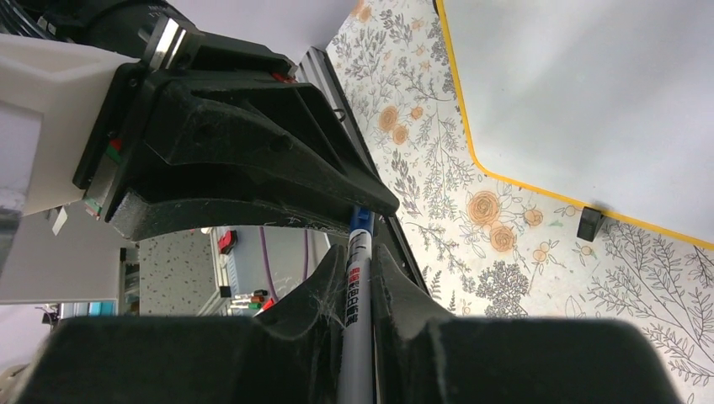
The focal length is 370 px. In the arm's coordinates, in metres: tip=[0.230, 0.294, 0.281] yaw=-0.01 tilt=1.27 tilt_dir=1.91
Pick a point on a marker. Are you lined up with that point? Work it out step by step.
Marker: at (358, 260)
Going straight down, the gripper lands at: (585, 275)
Offset right in the image ≈ 0.007 m, after correcting for the viewing angle (in raw pixels, the point is left of the landing spot)
Offset up in the image ≈ -0.005 m, after correcting for the viewing angle (in raw pixels, the point is above the landing spot)
Image right, in the arm's axes = (cos(yaw), sin(yaw)) = (cos(-0.01), sin(-0.01)) = (1.000, -0.010)
Image up, in the arm's axes = (-sin(yaw), cos(yaw)) = (0.010, 1.000)
Move = offset right * image right + offset up * image up = 0.007 * (1.000, -0.010) + (-0.005) * (0.010, 1.000) = (0.007, -0.005) m
Target = tip + move = (0.230, 0.294) + (0.007, -0.005) = (0.237, 0.289) m
Distance to move = sqrt(0.007^2 + (-0.005)^2) = 0.009 m
Lined up (within 0.02 m)? 0.009 < 0.02, so yes
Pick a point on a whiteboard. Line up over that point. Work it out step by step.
Whiteboard: at (583, 75)
Going straight down, the gripper lands at: (585, 275)
Offset right in the image ≈ 0.053 m
Offset up in the image ≈ 0.126 m
Image right, in the arm's axes = (cos(yaw), sin(yaw)) = (cos(-0.01), sin(-0.01)) = (1.000, -0.010)
Image up, in the arm's axes = (-sin(yaw), cos(yaw)) = (0.010, 1.000)
Move = offset right * image right + offset up * image up = 0.053 * (1.000, -0.010) + 0.126 * (0.010, 1.000) = (0.054, 0.125) m
Target = tip + move = (0.230, 0.294) + (0.054, 0.125) = (0.284, 0.419) m
Distance to move = sqrt(0.054^2 + 0.125^2) = 0.136 m
Lined up already (within 0.02 m)? 0.136 >= 0.02, so no
